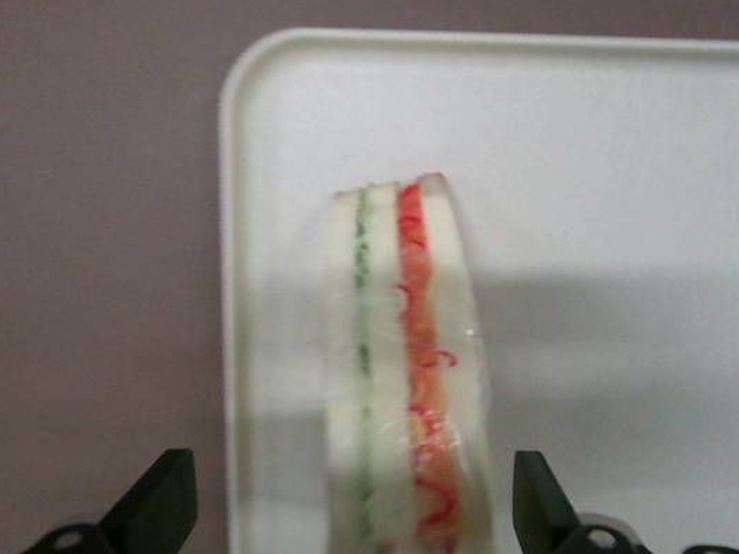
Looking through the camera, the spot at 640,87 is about 0.215 m away.
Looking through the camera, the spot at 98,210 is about 0.241 m away.
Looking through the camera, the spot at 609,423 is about 0.235 m away.
